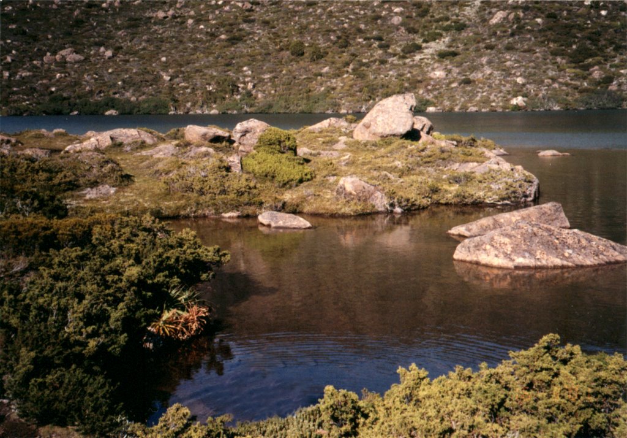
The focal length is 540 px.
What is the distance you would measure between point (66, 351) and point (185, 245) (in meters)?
8.78

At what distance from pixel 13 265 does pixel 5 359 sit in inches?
195

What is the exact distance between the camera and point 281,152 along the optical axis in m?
53.0

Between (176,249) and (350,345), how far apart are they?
8311 mm

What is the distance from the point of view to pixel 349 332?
21.1 metres

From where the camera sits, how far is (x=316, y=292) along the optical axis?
25078mm

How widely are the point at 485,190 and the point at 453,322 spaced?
25443 mm

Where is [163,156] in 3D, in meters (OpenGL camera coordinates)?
(-15.72, 6.56, -56.50)

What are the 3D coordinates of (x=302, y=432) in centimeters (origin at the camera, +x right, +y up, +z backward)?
(-26, -521, -1319)

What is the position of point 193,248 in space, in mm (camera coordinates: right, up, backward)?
(-5293, -1286, -23891)

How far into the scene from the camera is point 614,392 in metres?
12.8

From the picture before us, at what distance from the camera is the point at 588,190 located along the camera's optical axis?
1897 inches

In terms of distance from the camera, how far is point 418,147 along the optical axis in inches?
2215

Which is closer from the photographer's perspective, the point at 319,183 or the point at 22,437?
the point at 22,437

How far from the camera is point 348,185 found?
42.9 meters

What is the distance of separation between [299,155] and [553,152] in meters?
35.8

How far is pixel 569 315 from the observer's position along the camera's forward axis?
2242 cm

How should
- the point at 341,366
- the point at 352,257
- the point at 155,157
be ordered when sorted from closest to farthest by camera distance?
the point at 341,366, the point at 352,257, the point at 155,157

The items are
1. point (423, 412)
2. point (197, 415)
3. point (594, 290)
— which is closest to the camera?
point (423, 412)

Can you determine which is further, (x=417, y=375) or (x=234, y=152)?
(x=234, y=152)

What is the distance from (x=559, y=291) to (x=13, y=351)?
72.3 ft

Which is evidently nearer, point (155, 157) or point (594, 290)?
point (594, 290)

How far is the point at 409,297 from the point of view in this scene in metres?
24.4
